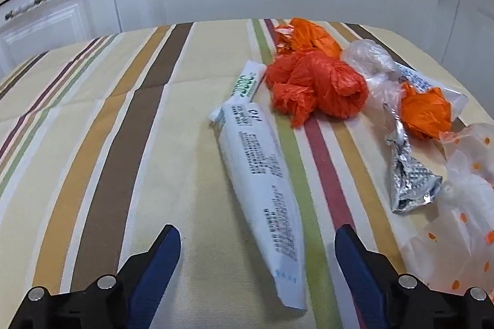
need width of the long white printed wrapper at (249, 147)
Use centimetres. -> It's about 2.7 cm across.
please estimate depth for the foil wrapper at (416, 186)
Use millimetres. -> I'd say 137 mm.
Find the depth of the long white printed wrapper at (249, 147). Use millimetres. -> Close to 143 mm.
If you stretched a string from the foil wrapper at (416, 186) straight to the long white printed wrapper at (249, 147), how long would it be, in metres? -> roughly 0.101 m
